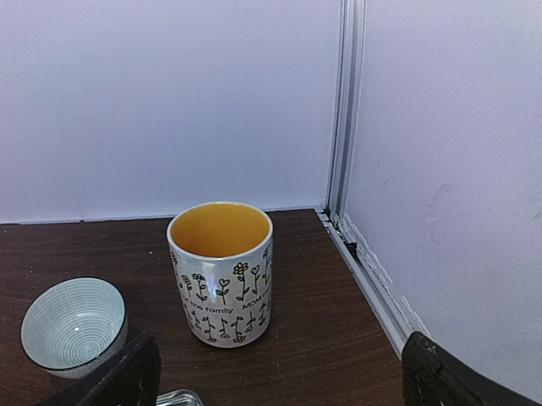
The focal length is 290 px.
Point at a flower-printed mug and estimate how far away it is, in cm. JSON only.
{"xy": [221, 240], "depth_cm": 27.5}
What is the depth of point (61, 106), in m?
0.372
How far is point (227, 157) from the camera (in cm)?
47.1
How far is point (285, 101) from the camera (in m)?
0.446
